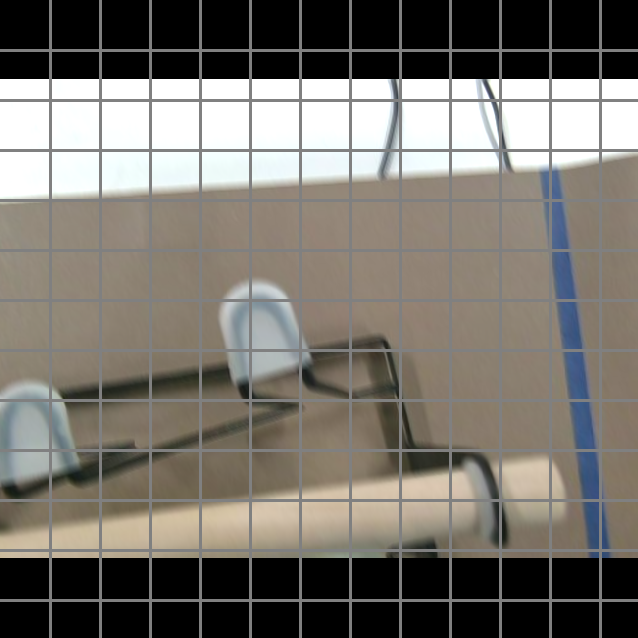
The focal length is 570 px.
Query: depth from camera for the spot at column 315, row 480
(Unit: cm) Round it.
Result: 29 centimetres
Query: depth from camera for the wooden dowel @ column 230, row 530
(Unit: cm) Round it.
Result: 12 centimetres
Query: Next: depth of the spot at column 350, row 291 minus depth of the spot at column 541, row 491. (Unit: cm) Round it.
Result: 20 centimetres
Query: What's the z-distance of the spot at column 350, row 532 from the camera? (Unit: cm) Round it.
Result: 12 centimetres
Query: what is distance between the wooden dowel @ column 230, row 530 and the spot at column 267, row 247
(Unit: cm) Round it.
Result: 22 centimetres
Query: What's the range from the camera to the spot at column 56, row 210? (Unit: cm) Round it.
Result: 33 centimetres
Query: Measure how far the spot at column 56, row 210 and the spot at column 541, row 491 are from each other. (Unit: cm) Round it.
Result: 31 centimetres
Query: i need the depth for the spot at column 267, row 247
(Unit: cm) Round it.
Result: 32 centimetres
